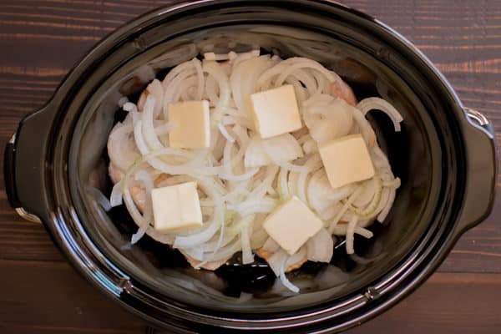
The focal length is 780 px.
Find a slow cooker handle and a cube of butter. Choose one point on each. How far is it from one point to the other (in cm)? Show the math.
Slow cooker handle: pixel (478, 169), depth ≈ 59.2 cm
Cube of butter: pixel (292, 225), depth ≈ 65.2 cm
Difference across the image ≈ 14.6 cm
Depth difference = 65.2 − 59.2 = 6.0 cm
Distance = √(difference across the image² + depth difference²) = √(14.6² + 6.0²) = 15.8 cm
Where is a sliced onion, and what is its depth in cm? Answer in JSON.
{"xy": [282, 149], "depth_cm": 66.4}
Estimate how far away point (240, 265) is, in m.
0.689
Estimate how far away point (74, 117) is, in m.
0.599
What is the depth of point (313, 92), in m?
0.672
